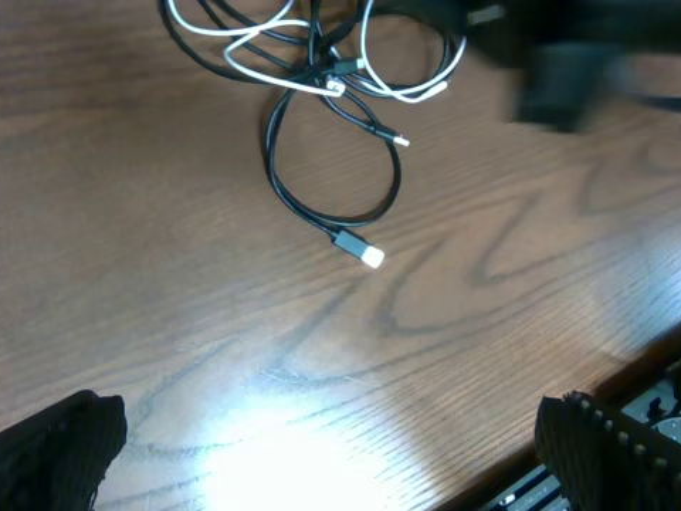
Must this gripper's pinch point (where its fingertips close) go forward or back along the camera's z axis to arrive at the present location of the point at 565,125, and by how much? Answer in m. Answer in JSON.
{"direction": "forward", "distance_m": 0.069}

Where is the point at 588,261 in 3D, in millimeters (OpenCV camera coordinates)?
(240, 6, 448)

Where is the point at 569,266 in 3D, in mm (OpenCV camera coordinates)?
(218, 10, 440)

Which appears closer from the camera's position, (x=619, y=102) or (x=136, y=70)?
(x=136, y=70)

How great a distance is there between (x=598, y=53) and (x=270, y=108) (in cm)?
26.8

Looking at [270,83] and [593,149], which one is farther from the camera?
[593,149]

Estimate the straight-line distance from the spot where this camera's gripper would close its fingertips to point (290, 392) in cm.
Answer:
26.5

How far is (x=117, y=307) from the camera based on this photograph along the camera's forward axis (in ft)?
1.038

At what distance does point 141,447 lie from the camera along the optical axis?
0.314m

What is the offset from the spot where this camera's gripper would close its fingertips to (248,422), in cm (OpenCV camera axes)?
(-6.5, 8.9, 24.2)

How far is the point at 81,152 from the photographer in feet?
1.042

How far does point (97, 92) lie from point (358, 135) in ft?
0.650

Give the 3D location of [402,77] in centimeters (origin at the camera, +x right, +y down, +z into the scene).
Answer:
(5.4, -15.5, 40.2)

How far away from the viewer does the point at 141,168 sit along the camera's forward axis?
12.96 inches

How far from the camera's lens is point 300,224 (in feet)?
1.188

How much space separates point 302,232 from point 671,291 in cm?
39.5

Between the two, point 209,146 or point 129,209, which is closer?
point 129,209

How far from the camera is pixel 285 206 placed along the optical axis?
360 millimetres

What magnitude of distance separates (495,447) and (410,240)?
194 millimetres

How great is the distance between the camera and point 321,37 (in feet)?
1.241

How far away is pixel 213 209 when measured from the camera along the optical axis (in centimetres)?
34.2

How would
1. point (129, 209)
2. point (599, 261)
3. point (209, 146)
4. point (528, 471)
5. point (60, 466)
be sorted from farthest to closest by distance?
point (599, 261) → point (528, 471) → point (209, 146) → point (129, 209) → point (60, 466)

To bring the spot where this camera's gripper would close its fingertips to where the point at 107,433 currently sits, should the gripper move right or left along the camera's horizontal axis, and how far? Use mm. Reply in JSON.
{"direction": "left", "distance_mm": 47}

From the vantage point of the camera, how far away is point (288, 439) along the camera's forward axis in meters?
0.345

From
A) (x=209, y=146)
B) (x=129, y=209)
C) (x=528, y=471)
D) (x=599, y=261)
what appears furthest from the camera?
(x=599, y=261)

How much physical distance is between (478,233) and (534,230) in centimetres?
6.1

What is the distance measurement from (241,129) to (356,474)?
0.282 metres
